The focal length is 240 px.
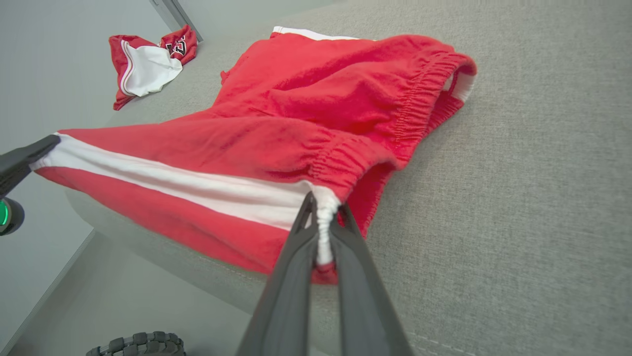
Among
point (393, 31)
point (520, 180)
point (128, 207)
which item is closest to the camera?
point (520, 180)

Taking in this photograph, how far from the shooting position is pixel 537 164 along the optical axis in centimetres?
14.8

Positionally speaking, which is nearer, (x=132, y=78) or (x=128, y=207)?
(x=128, y=207)

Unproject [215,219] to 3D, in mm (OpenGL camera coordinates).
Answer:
(-53, -23, -129)

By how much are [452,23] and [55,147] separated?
0.42 meters

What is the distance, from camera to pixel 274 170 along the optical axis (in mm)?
113

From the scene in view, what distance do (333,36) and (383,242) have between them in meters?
0.28

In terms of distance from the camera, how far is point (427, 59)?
0.540 ft

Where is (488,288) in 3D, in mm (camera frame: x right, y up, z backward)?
(97, -62, -133)

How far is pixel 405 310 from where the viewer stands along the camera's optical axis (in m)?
0.15

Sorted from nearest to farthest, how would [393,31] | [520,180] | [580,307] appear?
[580,307] < [520,180] < [393,31]

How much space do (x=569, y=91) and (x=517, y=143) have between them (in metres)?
0.06

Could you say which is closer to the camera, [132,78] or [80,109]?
[132,78]

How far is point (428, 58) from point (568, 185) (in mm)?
116

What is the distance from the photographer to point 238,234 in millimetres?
119

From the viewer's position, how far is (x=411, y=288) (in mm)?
150

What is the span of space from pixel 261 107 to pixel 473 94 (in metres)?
0.18

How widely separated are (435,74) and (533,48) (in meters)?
0.12

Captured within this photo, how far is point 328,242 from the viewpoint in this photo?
7.8 centimetres

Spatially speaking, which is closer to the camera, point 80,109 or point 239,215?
point 239,215

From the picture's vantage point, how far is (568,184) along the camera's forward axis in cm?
13.7

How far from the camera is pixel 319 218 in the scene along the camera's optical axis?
8.3 cm

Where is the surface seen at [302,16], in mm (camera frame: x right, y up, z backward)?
(-23, 285, -426)
